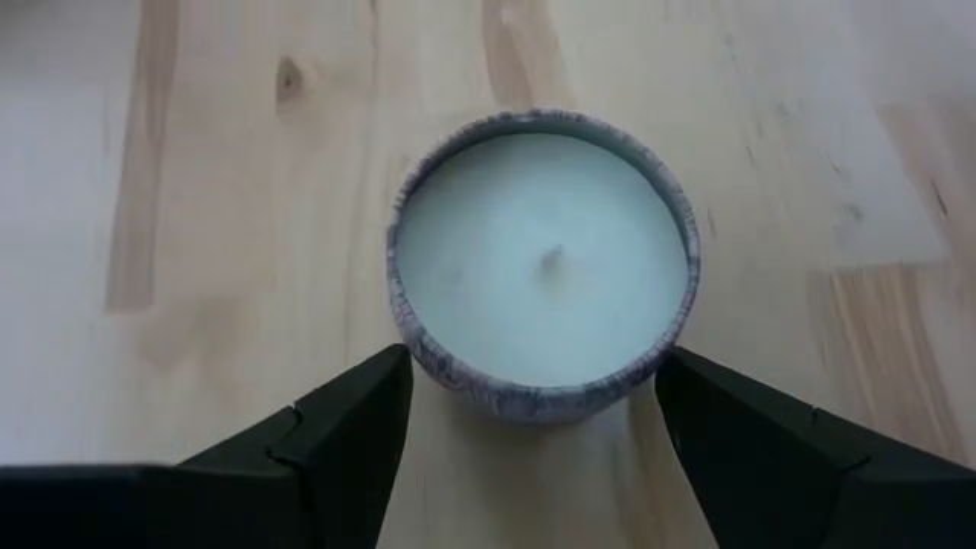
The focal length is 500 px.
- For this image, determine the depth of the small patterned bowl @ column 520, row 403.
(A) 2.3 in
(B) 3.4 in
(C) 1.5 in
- B
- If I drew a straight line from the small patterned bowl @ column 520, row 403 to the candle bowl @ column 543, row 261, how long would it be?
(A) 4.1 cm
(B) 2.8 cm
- B
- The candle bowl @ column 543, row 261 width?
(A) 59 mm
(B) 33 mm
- A
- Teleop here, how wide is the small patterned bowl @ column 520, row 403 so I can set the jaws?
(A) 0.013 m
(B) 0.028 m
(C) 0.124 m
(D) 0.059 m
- D
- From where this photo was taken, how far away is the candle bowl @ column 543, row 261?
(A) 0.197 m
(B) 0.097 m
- B
